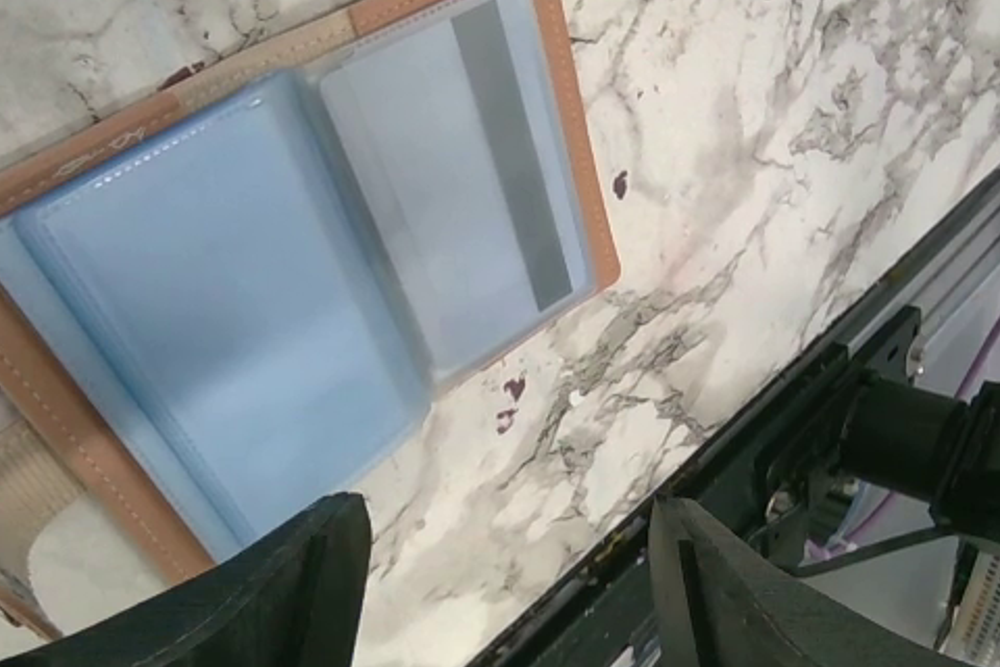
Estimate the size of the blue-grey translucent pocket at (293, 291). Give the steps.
Physical size ≈ 13.2 cm
Endpoints: (90, 400), (562, 148)
Size in pixels = sqrt((562 - 90)^2 + (400 - 148)^2) = 535 px
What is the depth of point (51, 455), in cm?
16.7
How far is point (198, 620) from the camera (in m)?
0.088
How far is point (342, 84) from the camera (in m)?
0.180
